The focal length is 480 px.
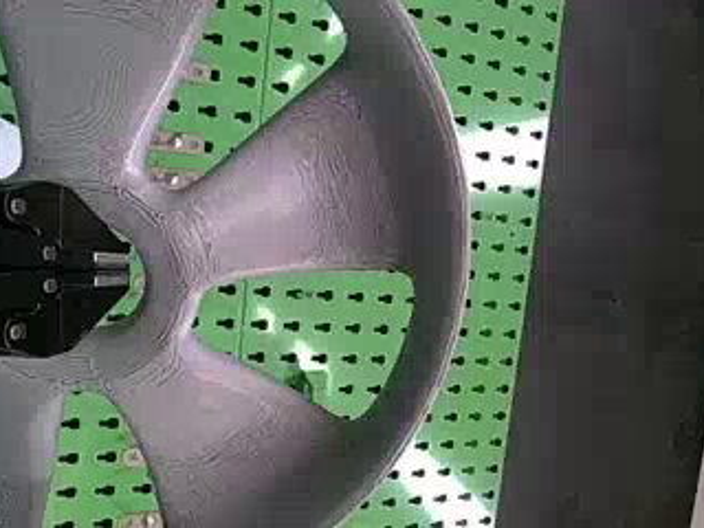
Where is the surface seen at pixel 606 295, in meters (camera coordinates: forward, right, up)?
(1.005, 0.517, -0.066)

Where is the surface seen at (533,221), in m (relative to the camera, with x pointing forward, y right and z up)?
(0.846, 0.312, 0.074)

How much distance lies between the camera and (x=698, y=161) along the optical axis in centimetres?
104.2

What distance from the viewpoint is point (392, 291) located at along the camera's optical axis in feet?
2.515

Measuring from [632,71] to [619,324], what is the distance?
50.5 cm

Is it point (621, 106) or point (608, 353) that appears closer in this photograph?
point (621, 106)

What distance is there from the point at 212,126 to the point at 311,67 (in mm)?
170

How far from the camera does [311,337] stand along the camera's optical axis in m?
0.727

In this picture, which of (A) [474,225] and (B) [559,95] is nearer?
(A) [474,225]

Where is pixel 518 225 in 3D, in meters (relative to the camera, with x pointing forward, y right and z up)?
(0.836, 0.283, 0.066)

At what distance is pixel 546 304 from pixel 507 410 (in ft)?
0.751

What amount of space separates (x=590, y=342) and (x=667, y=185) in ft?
1.180

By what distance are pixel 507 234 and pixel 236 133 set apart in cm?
47.8

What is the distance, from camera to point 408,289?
77.7cm

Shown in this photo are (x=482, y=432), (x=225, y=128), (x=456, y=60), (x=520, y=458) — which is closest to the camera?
(x=225, y=128)

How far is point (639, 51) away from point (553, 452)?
813 millimetres

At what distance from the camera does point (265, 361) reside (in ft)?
2.313

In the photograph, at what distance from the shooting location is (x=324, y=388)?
2.391 ft

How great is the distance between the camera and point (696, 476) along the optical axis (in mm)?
1151

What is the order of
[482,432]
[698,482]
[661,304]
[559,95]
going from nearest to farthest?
[482,432], [559,95], [661,304], [698,482]

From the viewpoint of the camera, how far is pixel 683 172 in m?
1.031

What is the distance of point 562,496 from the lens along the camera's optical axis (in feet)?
3.362
